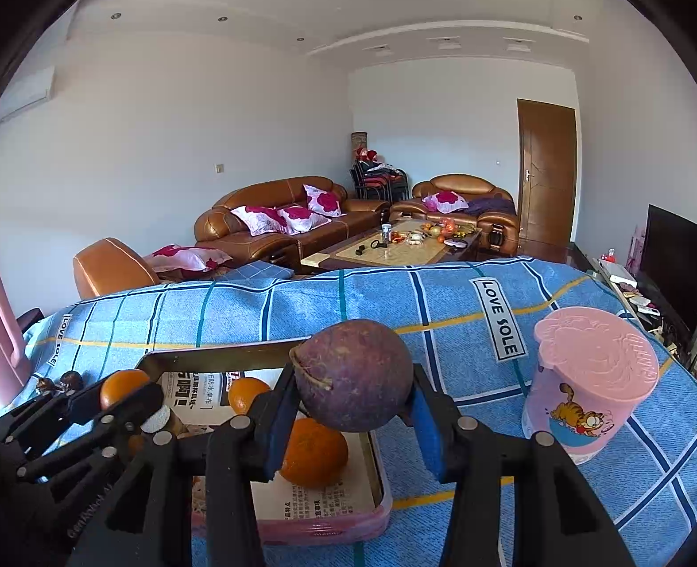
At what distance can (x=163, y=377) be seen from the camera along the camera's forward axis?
0.21m

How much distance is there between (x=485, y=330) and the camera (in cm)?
23.5

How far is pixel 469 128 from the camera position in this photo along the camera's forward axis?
320.6 cm

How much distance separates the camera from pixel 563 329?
141mm

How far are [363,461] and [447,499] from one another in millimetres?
63

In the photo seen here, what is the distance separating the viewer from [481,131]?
10.286 ft

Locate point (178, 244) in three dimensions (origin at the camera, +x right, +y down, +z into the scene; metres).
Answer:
(-1.560, -0.383, 2.139)

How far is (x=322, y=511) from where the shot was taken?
12.1cm

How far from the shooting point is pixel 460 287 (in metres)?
0.27

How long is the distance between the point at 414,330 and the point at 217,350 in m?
0.18

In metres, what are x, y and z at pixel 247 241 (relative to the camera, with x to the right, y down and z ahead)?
(-0.759, -0.323, 1.944)

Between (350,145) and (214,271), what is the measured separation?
139.93 inches

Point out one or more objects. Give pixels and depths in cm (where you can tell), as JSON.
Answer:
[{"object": "purple passion fruit", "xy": [354, 380], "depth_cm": 8.8}, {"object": "pink cup", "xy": [591, 383]}]

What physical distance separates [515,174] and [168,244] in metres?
4.30

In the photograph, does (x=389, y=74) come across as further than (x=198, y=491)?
Yes

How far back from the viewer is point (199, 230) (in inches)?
86.49

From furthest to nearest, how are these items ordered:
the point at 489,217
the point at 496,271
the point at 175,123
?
the point at 489,217
the point at 175,123
the point at 496,271

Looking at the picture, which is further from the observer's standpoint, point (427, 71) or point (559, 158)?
point (427, 71)
